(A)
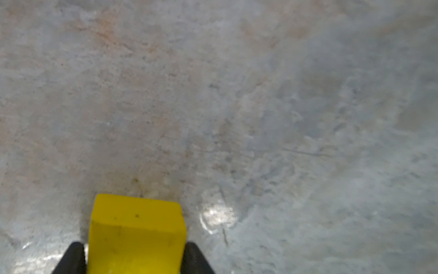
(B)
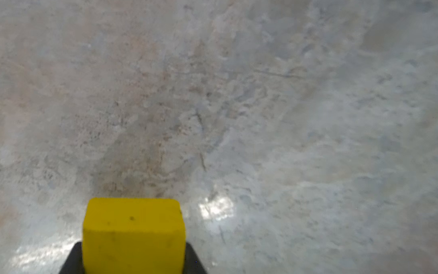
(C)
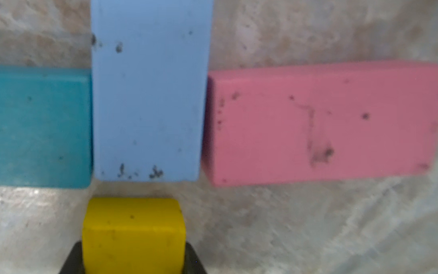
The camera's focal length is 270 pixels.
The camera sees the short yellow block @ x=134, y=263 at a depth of 7.9 cm.
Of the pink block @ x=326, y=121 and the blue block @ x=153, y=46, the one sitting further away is the pink block.
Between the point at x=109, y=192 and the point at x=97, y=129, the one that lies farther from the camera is the point at x=109, y=192.
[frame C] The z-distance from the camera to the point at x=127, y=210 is 8.2 cm.
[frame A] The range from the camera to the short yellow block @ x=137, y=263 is 8.4 cm.
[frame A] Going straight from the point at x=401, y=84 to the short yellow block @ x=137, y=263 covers 10.0 cm.
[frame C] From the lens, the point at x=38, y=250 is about 8.6 cm away.
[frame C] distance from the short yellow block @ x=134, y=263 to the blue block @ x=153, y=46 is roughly 5.8 cm
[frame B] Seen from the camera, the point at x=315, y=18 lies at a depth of 10.0 cm.
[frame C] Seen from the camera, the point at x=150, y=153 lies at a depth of 7.2 cm.
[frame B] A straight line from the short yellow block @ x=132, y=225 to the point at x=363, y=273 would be 11.2 cm long.
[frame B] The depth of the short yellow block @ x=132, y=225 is 7.6 cm.
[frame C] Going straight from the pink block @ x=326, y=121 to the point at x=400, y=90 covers 2.0 cm.
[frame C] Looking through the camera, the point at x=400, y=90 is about 8.6 cm away.
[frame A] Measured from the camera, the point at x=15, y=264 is 9.3 cm away.
